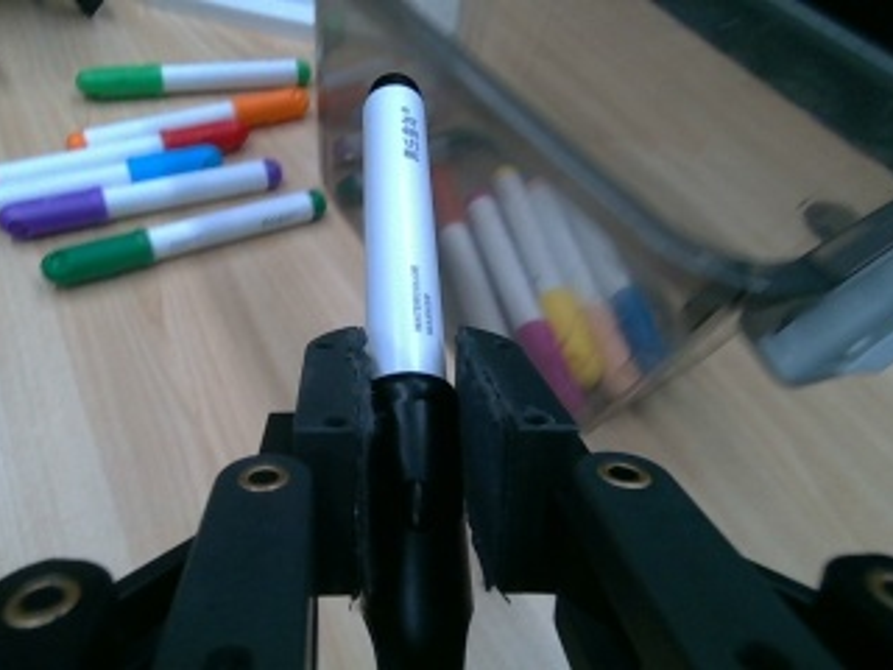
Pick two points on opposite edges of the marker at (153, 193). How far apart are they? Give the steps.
Physical size: about 13.3 cm
Opposite edges: (1, 226), (280, 167)
Size in the image = sqrt((280 - 1)^2 + (226 - 167)^2) = 285 px
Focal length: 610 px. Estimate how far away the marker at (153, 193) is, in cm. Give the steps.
Distance = focal length * physical size / size in the image = 610 * 13.3 / 285 = 28.5 cm
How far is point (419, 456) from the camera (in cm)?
9.3
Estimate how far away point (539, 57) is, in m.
0.334
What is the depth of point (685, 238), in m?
0.150
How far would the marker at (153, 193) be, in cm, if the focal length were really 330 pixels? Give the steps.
Distance = focal length * physical size / size in the image = 330 * 13.3 / 285 = 15.4 cm
